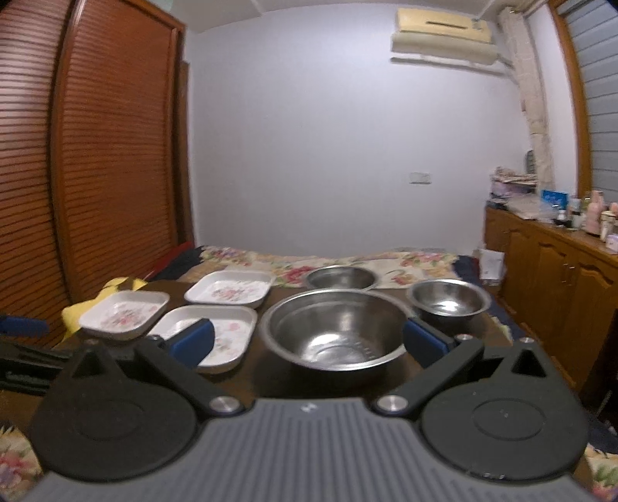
Query: Is pixel (192,258) or is pixel (489,190) the farther one from the camera? Answer in JSON.
Result: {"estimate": "pixel (489,190)"}
Query: Report the depth value at pixel (348,301). Give it in meters. Answer in JSON.
Result: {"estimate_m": 0.4}
Query: Which sits closer to the camera, pixel (280,173) or pixel (173,132), in this frame? Answer in JSON.
Result: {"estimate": "pixel (173,132)"}
Query: Work out how far pixel (326,184) is from the camera's viewpoint. Give it in meters. Answer in JSON.
Result: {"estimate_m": 2.1}
Query: Estimate how far from the lens pixel (170,154) is. Give it in meters. Answer in JSON.
Result: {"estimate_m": 1.2}
